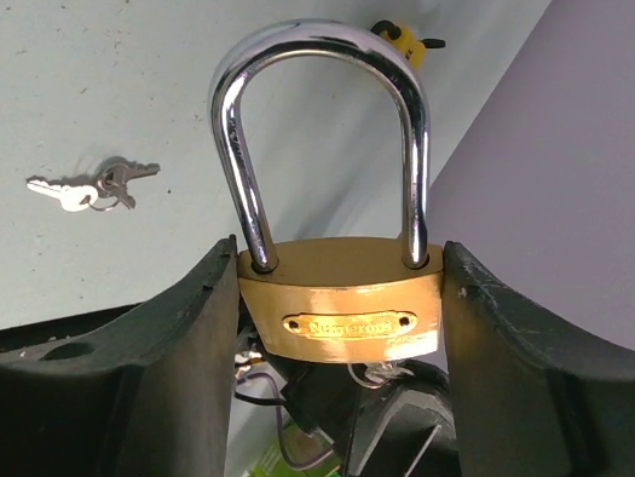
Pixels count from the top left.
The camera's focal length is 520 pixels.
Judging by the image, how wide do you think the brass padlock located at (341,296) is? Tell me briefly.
Roughly 4.8cm.
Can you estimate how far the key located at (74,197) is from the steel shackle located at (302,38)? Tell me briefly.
Roughly 23.9cm.
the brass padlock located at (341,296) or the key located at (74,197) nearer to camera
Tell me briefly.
the brass padlock
